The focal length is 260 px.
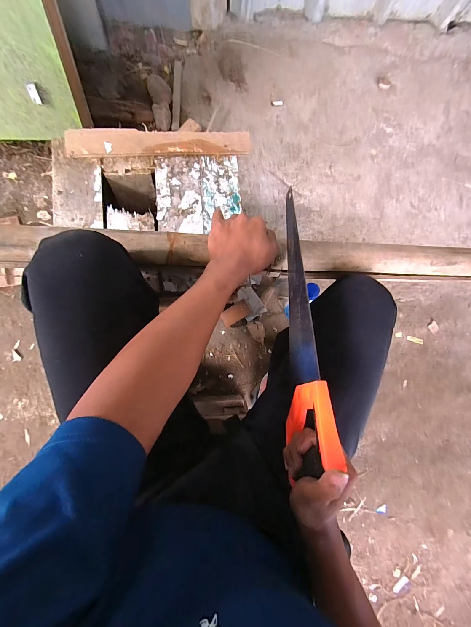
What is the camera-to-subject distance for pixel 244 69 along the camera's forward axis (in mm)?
897

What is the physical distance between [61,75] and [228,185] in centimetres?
54.8

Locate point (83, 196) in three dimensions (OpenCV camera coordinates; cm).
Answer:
(-27.2, -20.9, 45.9)

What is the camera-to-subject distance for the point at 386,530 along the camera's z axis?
34.47 inches

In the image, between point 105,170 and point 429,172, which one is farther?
point 429,172

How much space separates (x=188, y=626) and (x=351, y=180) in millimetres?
1097

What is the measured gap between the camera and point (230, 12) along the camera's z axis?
872mm

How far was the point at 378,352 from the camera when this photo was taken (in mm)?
398

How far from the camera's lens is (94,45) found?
0.828 m

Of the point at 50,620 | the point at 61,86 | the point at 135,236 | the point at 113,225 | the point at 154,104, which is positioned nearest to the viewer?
the point at 50,620

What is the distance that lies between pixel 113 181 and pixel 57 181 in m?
0.090

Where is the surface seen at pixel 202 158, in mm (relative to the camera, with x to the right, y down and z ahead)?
(-62, -294, 485)

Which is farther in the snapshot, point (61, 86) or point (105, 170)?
point (61, 86)

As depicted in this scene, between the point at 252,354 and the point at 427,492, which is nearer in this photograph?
the point at 252,354

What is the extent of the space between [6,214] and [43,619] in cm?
95.9

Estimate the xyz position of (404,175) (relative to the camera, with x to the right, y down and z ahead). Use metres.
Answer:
(0.621, -0.508, 0.945)

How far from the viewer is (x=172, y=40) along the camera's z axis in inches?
34.51

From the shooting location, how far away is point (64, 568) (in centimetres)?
14.5

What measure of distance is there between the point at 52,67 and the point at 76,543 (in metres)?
0.926

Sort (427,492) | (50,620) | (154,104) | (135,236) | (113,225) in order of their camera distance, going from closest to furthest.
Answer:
(50,620)
(135,236)
(113,225)
(154,104)
(427,492)

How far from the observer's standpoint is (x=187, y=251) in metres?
0.407

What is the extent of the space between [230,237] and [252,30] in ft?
3.446

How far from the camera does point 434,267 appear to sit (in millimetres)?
463
